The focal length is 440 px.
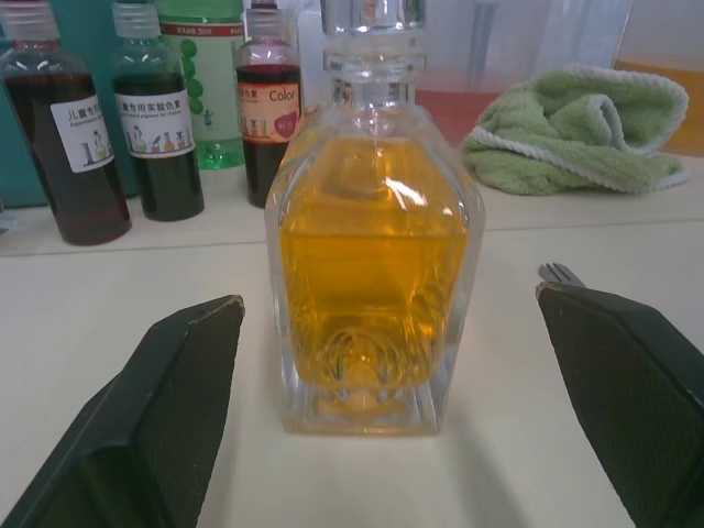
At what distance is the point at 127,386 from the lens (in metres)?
0.062

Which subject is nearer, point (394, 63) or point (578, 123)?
point (394, 63)

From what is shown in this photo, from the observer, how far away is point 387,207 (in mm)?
108

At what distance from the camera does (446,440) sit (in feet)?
0.467

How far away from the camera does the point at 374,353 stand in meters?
0.126

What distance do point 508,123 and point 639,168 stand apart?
0.317 feet

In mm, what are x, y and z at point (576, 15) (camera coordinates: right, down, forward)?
(221, -242, 418)

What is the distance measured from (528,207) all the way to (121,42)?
27.1 centimetres

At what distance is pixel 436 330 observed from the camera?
12.1 cm

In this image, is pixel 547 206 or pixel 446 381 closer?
pixel 446 381

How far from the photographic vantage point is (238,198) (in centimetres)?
30.5

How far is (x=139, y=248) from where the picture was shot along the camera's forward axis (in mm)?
245

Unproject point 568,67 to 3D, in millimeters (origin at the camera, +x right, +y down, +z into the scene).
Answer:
(159, -143, 313)

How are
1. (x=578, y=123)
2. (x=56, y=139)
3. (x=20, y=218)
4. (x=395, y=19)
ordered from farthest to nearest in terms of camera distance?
(x=578, y=123), (x=20, y=218), (x=56, y=139), (x=395, y=19)

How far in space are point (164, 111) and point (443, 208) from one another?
0.198m

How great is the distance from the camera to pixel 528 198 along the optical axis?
31.5cm

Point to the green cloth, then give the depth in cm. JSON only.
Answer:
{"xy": [576, 127], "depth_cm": 31.2}

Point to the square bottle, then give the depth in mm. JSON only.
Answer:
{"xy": [372, 271], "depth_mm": 113}

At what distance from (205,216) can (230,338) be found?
208mm
